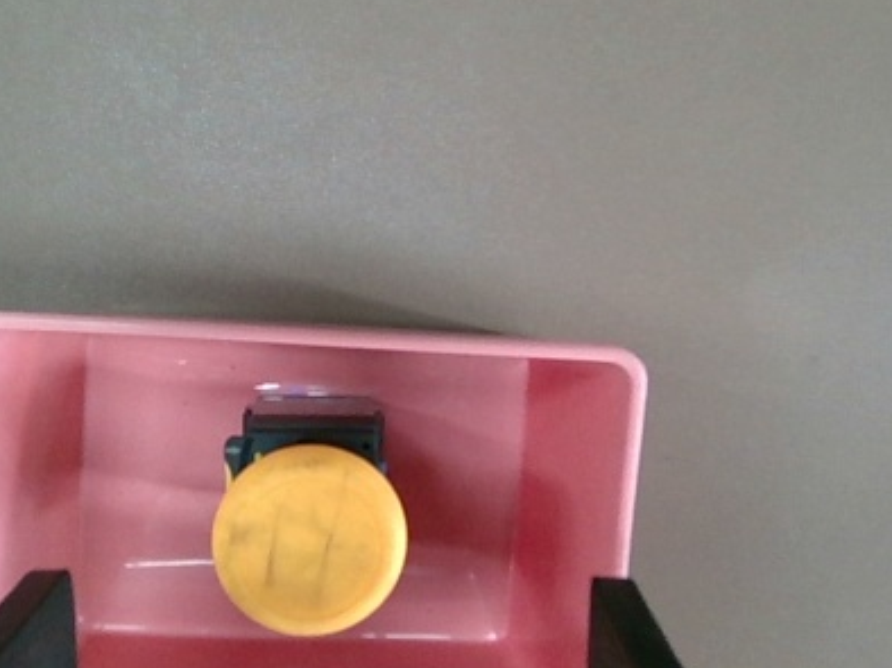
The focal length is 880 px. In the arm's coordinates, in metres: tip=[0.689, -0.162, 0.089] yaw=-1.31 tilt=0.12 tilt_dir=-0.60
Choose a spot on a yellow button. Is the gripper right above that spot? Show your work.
Yellow button: pixel (309, 537)
Where the gripper would land: (338, 581)
Error right in the picture ≈ -0.006 m
Error up in the picture ≈ 0.010 m
Picture right, in the arm's axes = (cos(yaw), sin(yaw)) = (cos(-1.31), sin(-1.31)) = (0.258, -0.966)
Picture up, in the arm's axes = (-sin(yaw), cos(yaw)) = (0.966, 0.258)
Move = error right * picture right + error up * picture up = -0.006 * (0.258, -0.966) + 0.010 * (0.966, 0.258) = (0.008, 0.008) m
Goal = tip + move = (0.689, -0.162) + (0.008, 0.008) = (0.697, -0.154) m
Length of the move = sqrt(0.008^2 + 0.008^2) = 0.011 m
Lined up (within 0.02 m)? 0.011 < 0.02, so yes
